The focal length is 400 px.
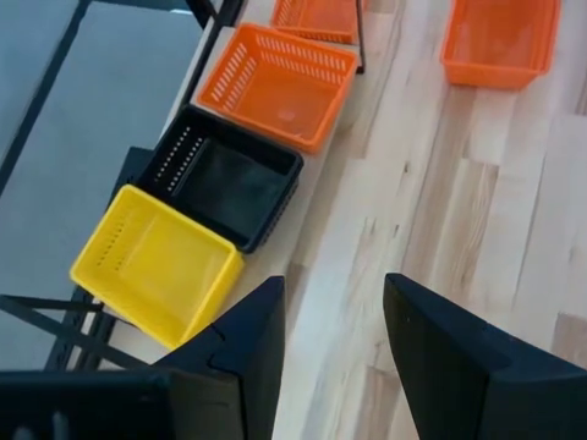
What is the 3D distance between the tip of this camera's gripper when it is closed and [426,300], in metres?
0.029

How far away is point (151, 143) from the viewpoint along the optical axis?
161.9 cm

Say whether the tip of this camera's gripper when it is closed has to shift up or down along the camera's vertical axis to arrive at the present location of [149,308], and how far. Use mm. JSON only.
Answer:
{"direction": "down", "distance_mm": 74}

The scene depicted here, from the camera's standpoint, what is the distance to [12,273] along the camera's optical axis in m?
1.603

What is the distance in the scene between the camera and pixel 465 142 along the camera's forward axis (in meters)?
0.475

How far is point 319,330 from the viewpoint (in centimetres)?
45.5

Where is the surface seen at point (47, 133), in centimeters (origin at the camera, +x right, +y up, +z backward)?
(-109.0, 38.1, -175.1)

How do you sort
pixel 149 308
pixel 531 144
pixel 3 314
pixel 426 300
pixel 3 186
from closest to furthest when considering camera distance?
pixel 426 300 → pixel 149 308 → pixel 531 144 → pixel 3 314 → pixel 3 186

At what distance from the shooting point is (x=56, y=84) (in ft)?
5.957

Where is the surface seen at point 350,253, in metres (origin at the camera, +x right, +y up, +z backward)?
(0.067, -0.040, -0.470)

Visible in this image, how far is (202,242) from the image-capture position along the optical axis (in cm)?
44.6

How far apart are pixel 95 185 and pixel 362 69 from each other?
1417 mm

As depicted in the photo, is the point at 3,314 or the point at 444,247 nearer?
the point at 444,247

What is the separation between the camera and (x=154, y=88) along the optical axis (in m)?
1.688

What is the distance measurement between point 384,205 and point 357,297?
0.374 ft

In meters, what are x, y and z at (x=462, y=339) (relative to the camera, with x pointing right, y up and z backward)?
(0.029, -0.021, -0.068)

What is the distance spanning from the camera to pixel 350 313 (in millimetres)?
452

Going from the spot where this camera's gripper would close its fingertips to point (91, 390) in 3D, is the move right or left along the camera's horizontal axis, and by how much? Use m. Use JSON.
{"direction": "left", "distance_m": 0.030}

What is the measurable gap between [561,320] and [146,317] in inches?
16.82

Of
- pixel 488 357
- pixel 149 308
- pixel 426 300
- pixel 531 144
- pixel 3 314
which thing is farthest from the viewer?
pixel 3 314

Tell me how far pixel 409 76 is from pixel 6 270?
1.765 meters

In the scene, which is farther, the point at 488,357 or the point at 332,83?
the point at 332,83

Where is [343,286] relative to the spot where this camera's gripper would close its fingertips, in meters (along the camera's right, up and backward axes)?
(0.047, -0.058, -0.353)

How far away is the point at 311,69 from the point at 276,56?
0.155ft

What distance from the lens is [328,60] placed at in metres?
0.450

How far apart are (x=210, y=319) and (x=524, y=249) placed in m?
0.349

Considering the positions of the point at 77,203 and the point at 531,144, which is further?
the point at 77,203
